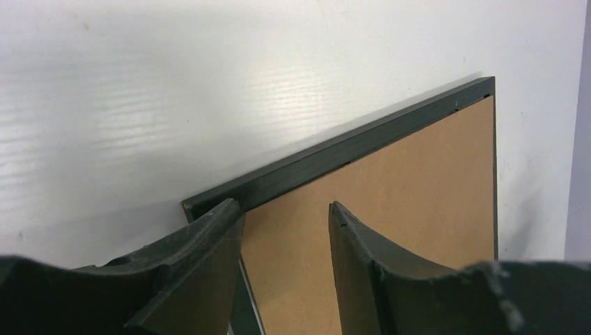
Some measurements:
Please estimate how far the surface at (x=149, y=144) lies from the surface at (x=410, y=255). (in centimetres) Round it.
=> 12
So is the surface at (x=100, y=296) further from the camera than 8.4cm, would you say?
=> no
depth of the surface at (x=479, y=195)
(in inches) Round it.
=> 13
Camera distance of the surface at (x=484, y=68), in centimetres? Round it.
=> 33
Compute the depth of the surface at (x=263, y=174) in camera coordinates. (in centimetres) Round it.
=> 17
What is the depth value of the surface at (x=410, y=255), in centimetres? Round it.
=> 8
